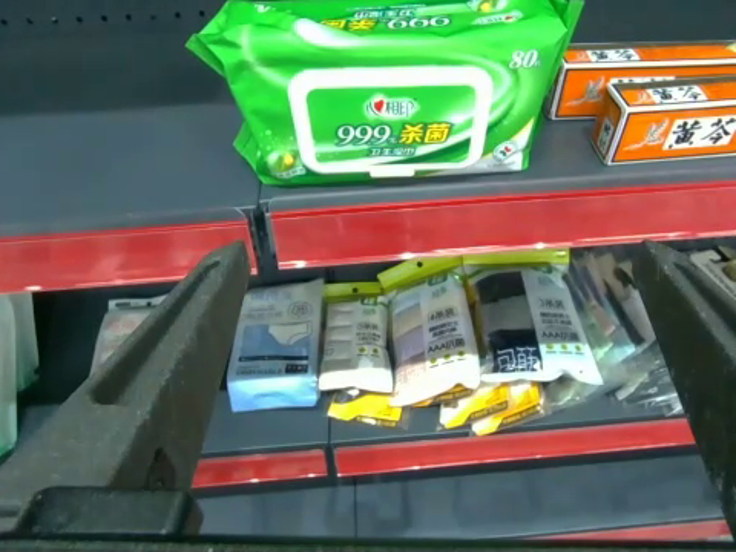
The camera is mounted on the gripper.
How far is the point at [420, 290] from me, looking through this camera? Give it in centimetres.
75

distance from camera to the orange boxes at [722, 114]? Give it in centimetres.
33

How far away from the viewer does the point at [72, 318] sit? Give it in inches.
32

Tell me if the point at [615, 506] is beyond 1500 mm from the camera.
No.

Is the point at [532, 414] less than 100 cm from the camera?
Yes.

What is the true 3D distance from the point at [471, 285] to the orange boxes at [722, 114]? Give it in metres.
0.43

